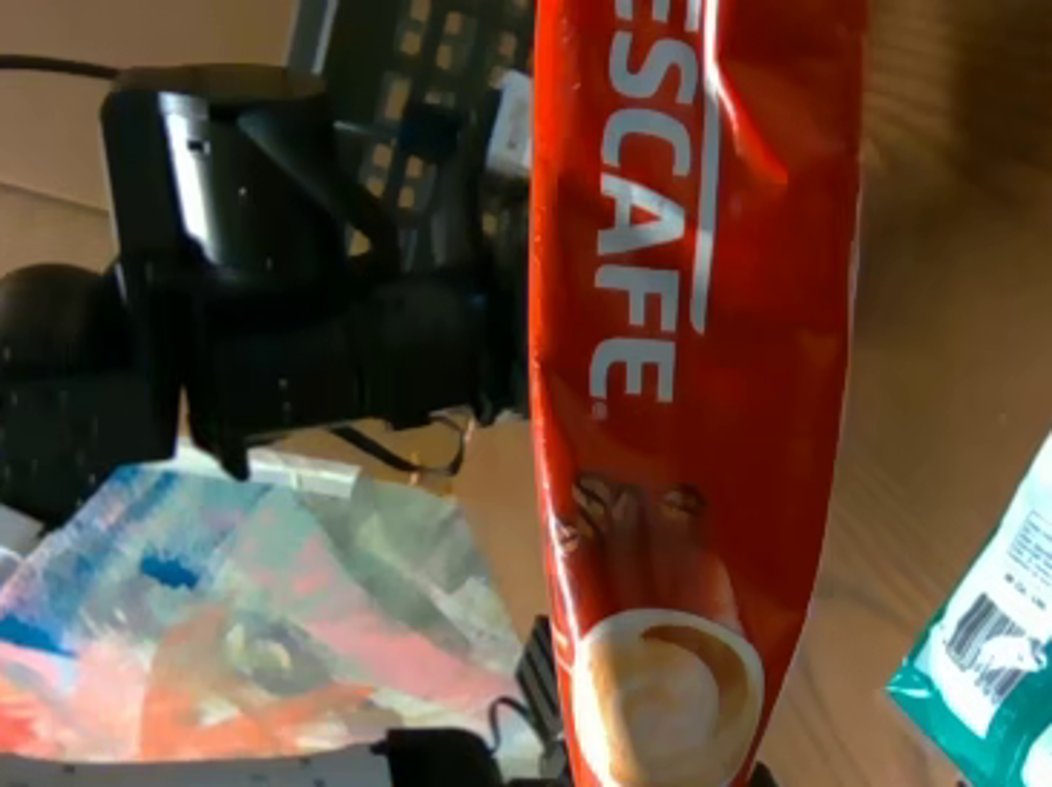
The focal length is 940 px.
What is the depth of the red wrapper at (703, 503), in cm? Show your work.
Actual size: about 2.4 cm
Edge pixels: (542, 500), (827, 506)
Apparent size = sqrt((827 - 542)^2 + (506 - 500)^2) = 285 px
Depth = focal length * actual size / apparent size = 940 * 2.4 / 285 = 7.9 cm
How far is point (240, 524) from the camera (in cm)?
139.7
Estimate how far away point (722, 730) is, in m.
0.079
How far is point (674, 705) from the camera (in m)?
0.079
